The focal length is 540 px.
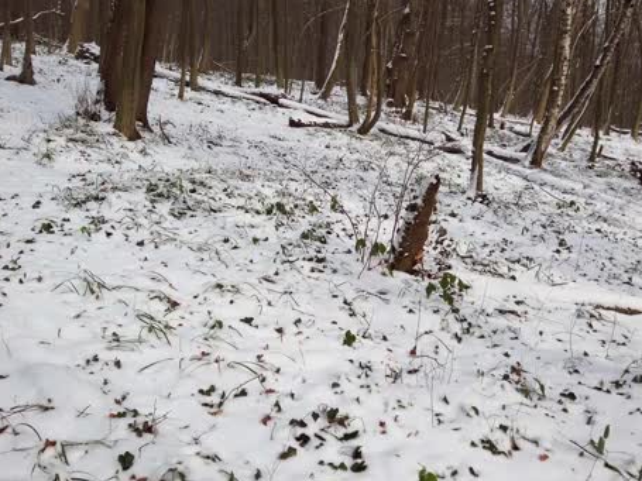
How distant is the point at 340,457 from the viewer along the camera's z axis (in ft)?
11.2

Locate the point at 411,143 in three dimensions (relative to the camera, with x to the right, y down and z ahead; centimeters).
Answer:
(283, -304, 1692)

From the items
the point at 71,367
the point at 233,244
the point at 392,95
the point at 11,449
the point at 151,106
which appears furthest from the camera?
the point at 392,95

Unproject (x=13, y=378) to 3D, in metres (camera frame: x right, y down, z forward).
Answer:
(-1.99, 0.90, 3.64)

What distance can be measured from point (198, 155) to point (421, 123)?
40.2 ft

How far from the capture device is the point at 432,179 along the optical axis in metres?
6.30

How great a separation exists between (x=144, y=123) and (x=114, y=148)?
2.04 m

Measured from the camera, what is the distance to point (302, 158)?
501 inches

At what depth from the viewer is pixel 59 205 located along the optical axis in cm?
689

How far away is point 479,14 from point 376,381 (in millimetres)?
22619

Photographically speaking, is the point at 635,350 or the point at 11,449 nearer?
the point at 11,449

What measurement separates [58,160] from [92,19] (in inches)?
1033

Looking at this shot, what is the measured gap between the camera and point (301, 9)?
35952 millimetres

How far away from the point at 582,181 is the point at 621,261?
744 cm

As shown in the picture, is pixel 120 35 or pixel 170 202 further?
pixel 120 35

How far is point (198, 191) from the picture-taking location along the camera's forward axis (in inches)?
326

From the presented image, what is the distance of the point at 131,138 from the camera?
10.6 m

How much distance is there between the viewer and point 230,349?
438 centimetres

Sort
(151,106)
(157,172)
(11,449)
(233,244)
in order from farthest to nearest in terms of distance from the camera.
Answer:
(151,106) > (157,172) > (233,244) > (11,449)

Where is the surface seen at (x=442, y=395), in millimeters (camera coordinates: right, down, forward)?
(935, 1194, 4144)

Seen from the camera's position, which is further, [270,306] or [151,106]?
[151,106]

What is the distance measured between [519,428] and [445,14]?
2219cm

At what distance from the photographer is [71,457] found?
3.11 metres
